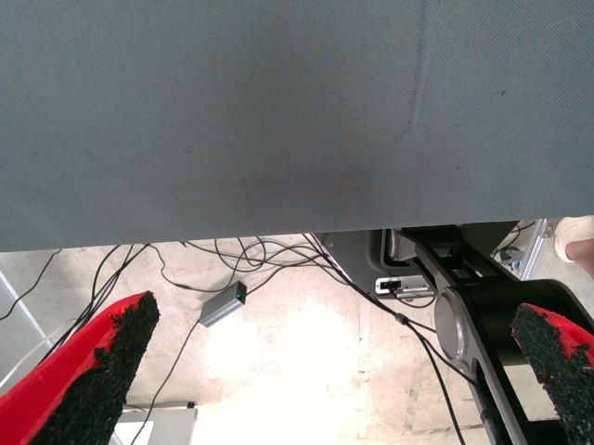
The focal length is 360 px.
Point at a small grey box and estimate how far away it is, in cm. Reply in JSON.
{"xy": [221, 305], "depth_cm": 140.4}
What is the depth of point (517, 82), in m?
0.190
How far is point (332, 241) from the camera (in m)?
0.934
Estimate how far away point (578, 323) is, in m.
0.482
